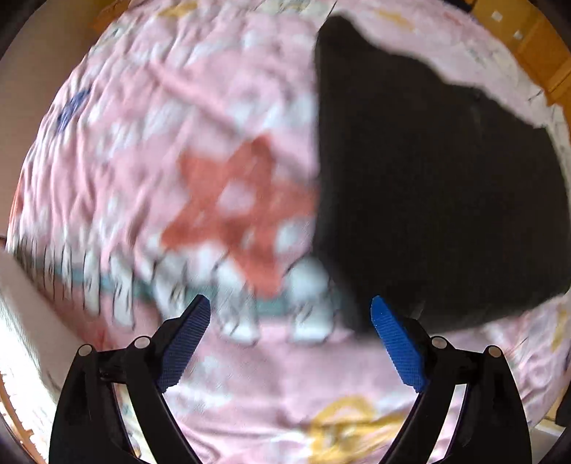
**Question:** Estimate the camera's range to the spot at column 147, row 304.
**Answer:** Approximately 7.4 in.

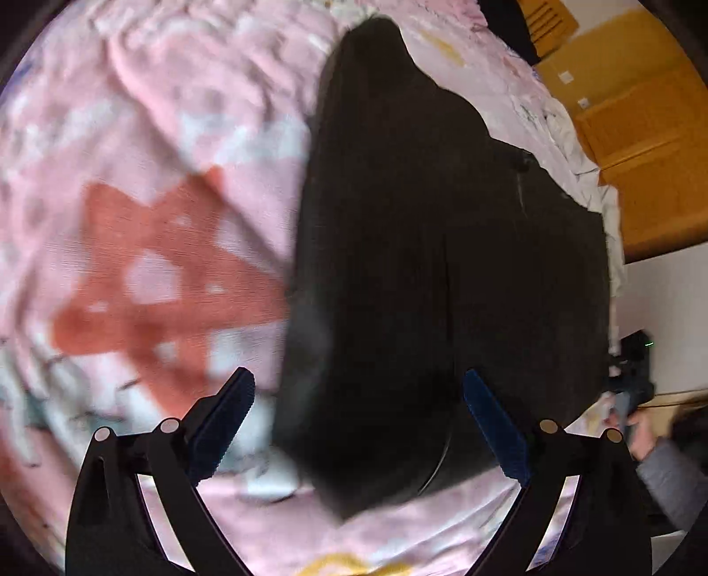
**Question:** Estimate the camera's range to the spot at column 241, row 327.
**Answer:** Approximately 5.8 in.

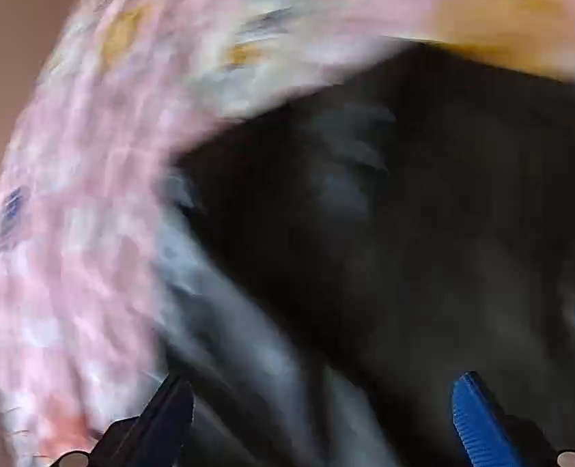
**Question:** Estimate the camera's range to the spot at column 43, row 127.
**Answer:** Approximately 26.6 in.

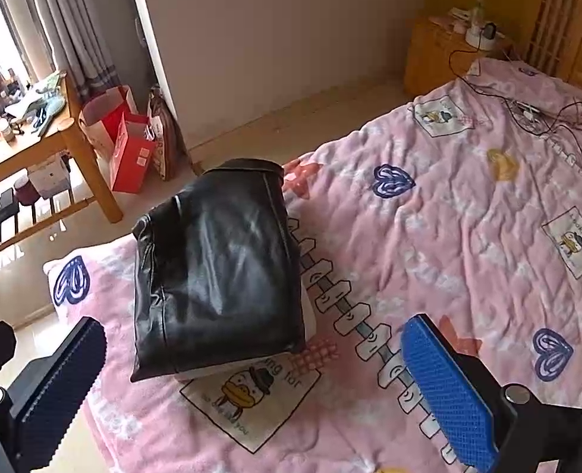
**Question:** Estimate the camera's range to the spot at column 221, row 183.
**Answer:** Approximately 28.3 in.

